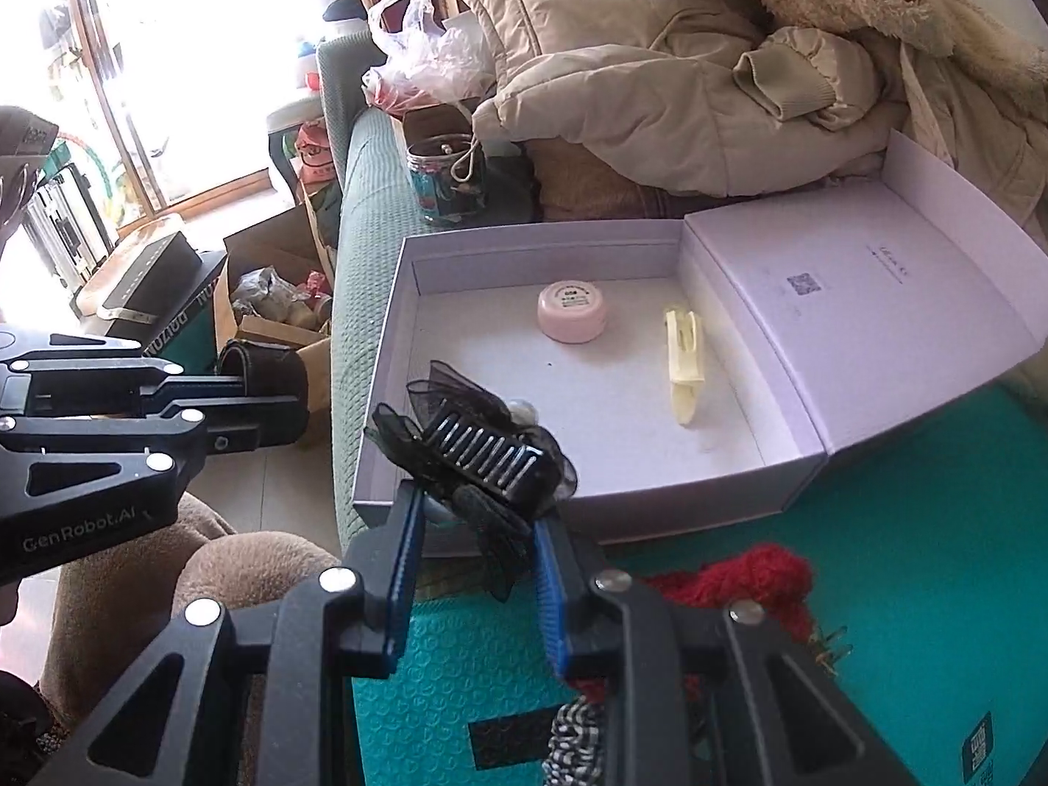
Prompt: If you stood beside the camera facing the same way as the lens, which side is the pale yellow hair clip on, right or left?
Response: right

Prompt: To push the red knitted scrunchie toward the pink round jar, which side of the red knitted scrunchie does my hand go on, right or left, from the camera's view?
Response: right

Prompt: Where would the pale yellow hair clip land, bottom or top, once the image is given a quarter-turn counterclockwise?
Response: top

Prompt: In a swap of the pink round jar and the red knitted scrunchie, is the pink round jar's trip across the image toward the left or right?
Response: right

Prompt: If a lamp at the camera lit two equally pale objects, which would get more light, the red knitted scrunchie or the pale yellow hair clip?
Response: the red knitted scrunchie

Prompt: Using a heat-style depth colormap where near is light and far is dark, would the red knitted scrunchie or the pink round jar be the darker patch? Answer the pink round jar or the red knitted scrunchie.
Response: the pink round jar

